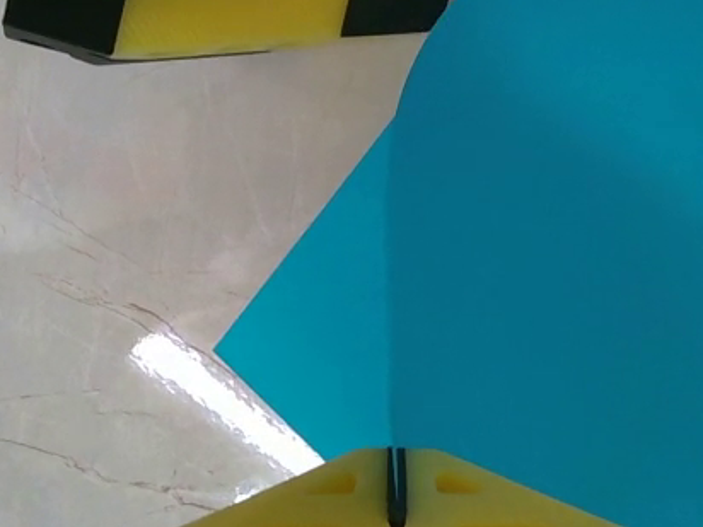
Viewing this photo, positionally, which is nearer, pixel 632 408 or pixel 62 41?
pixel 62 41

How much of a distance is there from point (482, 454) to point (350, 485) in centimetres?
6.4

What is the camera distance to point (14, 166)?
0.570 feet

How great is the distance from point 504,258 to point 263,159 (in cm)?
5.8

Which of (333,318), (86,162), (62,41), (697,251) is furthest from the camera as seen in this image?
(86,162)

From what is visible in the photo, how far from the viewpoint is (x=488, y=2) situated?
137 mm

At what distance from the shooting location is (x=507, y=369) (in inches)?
5.32

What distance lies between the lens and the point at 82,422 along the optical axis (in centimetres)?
16.5

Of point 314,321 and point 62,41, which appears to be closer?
point 62,41

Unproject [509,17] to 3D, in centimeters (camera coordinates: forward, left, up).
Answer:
(13.6, -3.3, 5.1)

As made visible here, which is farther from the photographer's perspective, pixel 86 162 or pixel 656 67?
pixel 86 162

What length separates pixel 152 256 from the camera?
161 millimetres

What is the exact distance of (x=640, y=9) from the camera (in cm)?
12.9

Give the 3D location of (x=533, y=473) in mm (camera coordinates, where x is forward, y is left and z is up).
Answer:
(133, -36, -42)

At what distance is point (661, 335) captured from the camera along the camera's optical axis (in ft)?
0.41

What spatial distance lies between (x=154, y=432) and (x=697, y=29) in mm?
146

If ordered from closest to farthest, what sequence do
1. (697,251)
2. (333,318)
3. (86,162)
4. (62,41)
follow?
(62,41)
(697,251)
(333,318)
(86,162)

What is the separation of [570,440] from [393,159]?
68 mm

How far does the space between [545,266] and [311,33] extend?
64mm

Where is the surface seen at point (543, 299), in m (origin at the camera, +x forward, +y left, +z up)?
(0.133, -0.039, -0.007)

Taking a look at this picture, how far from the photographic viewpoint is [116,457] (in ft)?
0.53

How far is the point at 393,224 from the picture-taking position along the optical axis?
14.3 centimetres
